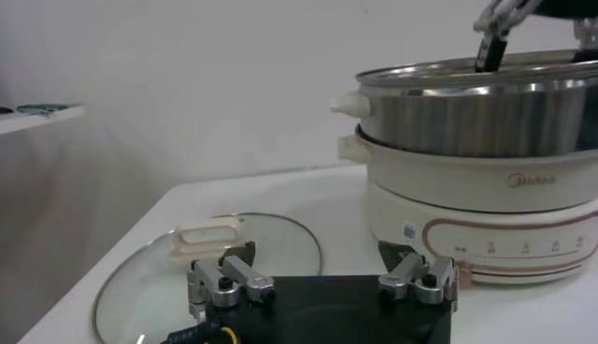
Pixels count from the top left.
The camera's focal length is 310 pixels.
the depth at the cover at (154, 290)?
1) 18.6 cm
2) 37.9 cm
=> 2)
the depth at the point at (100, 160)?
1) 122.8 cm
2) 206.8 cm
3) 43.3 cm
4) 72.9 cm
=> 4)
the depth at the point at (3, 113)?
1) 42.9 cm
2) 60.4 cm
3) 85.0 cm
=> 2)
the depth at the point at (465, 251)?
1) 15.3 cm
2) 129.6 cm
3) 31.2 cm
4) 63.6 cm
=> 3)
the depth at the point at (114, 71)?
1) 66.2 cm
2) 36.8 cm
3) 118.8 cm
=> 1)
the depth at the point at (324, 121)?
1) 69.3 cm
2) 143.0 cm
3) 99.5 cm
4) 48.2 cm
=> 1)
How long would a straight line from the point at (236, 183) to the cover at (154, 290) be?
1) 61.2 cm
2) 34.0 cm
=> 2)
